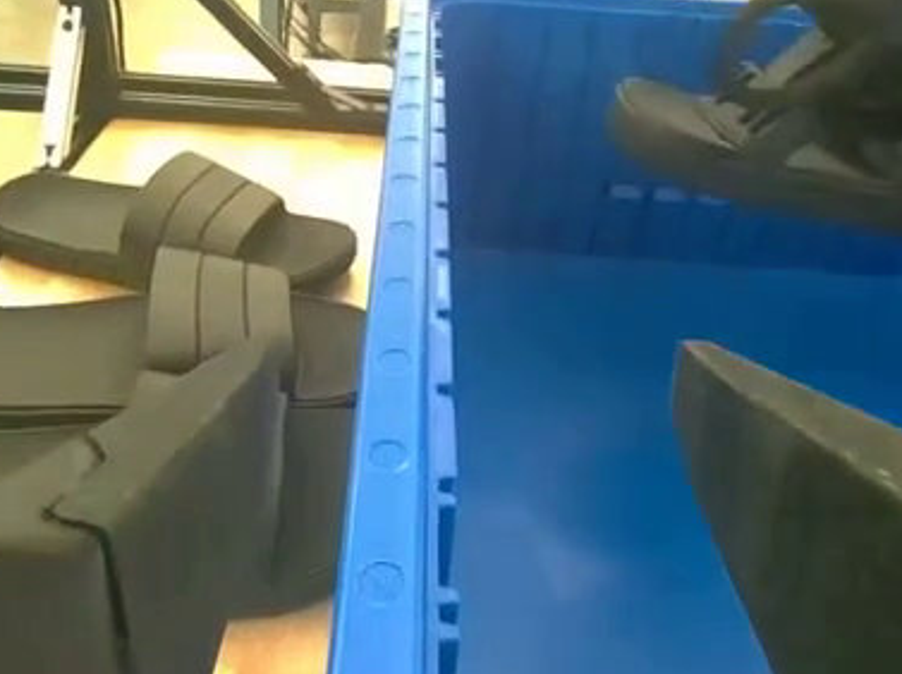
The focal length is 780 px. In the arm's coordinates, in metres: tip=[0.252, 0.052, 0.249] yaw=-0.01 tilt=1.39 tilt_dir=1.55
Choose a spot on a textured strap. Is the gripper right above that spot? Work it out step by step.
Textured strap: at (221, 299)
Where the gripper would land: (444, 655)
Gap right in the picture ≈ -0.105 m
Gap up in the picture ≈ 0.282 m
Picture right, in the arm's axes = (cos(yaw), sin(yaw)) = (cos(-0.01), sin(-0.01)) = (1.000, -0.010)
Picture up, in the arm's axes = (-sin(yaw), cos(yaw)) = (0.010, 1.000)
Move = gap right · picture right + gap up · picture up = -0.105 · (1.000, -0.010) + 0.282 · (0.010, 1.000) = (-0.102, 0.283) m
Goal = tip + move = (0.252, 0.052) + (-0.102, 0.283) = (0.150, 0.335) m
Distance to move = √((-0.102)² + 0.283²) = 0.301 m
Lined up (within 0.02 m)? 0.301 ≥ 0.02, so no
